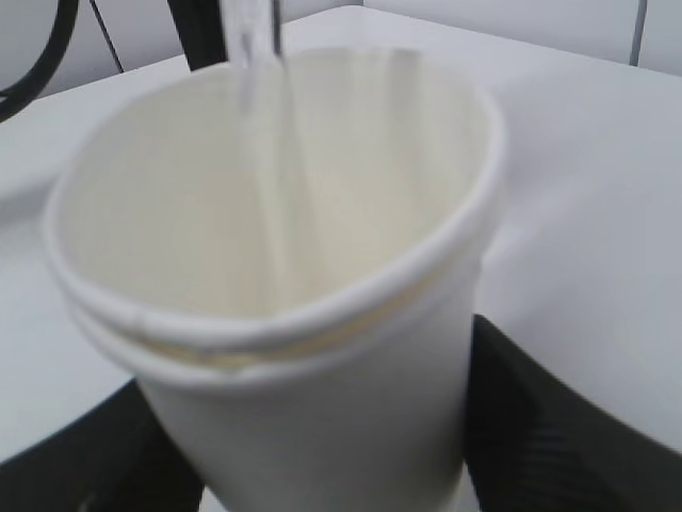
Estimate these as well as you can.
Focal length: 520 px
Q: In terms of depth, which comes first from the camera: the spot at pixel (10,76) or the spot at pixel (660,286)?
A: the spot at pixel (660,286)
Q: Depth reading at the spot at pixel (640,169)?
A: 28.6 cm
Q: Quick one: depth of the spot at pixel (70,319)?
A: 26.5 cm
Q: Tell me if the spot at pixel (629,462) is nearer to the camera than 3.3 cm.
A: nope
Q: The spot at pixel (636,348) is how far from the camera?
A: 19.2 cm
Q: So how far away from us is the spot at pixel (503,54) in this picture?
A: 46.8 cm
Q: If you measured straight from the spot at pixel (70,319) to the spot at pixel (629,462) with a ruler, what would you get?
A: 26.4 cm
